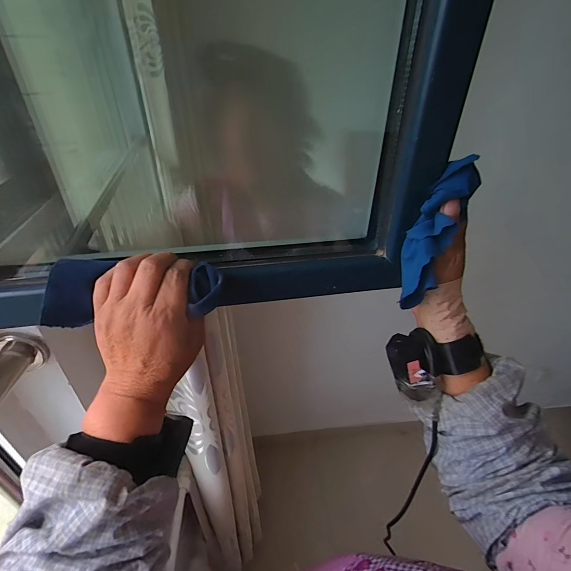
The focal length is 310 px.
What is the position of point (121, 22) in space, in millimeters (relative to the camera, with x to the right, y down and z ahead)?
(-778, -1253, 1497)

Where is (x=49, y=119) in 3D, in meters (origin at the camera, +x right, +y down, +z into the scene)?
(-1.071, -0.754, 1.429)

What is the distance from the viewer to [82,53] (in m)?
1.431

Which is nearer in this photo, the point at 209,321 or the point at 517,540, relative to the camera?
the point at 517,540

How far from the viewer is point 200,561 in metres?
0.987

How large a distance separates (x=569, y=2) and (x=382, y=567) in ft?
1.725

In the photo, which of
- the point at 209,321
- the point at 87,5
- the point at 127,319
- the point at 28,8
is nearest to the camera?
the point at 127,319

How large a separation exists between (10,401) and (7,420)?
26 mm

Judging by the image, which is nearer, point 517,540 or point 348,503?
point 517,540

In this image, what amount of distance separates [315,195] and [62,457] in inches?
25.60

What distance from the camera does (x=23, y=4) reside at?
123.4cm

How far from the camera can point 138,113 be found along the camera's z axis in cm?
168.2

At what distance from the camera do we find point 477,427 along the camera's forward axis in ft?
0.981

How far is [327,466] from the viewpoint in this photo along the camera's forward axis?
1.363 m

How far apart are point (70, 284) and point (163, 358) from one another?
0.366 ft

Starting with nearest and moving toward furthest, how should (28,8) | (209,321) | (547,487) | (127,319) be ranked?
(127,319), (547,487), (209,321), (28,8)

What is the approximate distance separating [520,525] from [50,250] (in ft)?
2.520

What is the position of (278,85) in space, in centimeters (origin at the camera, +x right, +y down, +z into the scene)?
(-1.5, -44.1, 69.3)

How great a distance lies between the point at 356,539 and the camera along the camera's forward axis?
126.6 centimetres

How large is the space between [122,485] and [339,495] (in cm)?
137.6

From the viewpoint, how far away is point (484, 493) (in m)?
0.311

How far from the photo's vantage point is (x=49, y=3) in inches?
50.62

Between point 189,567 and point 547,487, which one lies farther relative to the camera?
point 189,567
